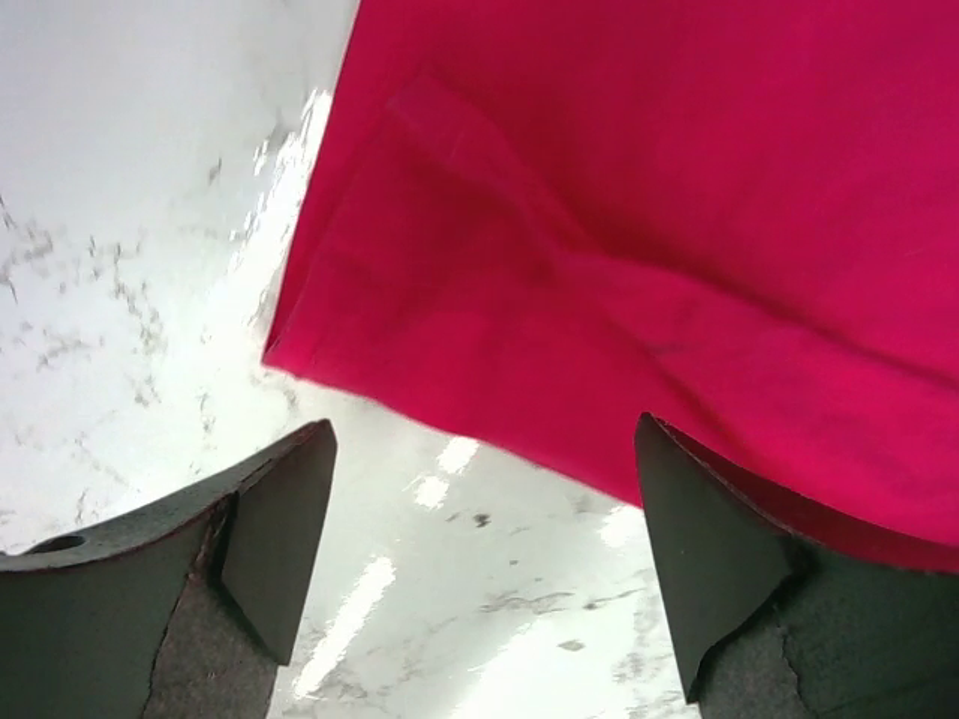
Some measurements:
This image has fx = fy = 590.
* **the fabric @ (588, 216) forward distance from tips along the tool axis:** 7.9 cm
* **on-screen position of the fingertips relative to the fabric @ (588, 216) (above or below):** below
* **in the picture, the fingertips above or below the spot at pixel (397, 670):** above
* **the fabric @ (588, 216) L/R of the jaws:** right
